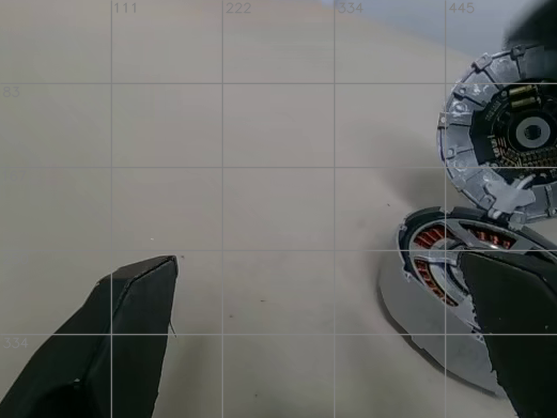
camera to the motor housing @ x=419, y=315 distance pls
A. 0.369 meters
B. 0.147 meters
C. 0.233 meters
B
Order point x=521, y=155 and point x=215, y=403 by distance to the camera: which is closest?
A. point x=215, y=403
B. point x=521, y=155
A
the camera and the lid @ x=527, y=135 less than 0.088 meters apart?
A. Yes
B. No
B
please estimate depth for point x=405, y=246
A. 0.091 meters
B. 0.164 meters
B
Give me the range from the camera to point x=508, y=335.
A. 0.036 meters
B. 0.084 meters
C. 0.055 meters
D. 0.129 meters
B
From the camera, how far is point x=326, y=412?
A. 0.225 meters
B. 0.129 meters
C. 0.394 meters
B
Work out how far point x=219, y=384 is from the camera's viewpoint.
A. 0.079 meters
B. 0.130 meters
B
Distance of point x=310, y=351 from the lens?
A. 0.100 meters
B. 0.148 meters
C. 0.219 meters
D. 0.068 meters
B
